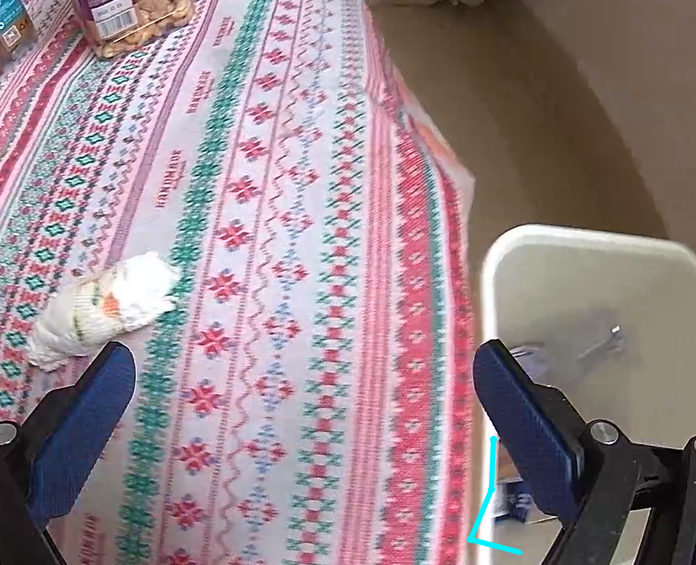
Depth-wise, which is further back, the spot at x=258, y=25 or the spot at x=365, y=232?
The spot at x=258, y=25.

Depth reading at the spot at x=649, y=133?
~19.1 in.

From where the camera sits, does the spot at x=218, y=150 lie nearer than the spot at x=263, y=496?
No.

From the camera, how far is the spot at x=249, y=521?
~6.5 in.

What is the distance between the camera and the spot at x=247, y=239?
~8.5 in.

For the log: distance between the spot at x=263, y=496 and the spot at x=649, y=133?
~26.2 in.

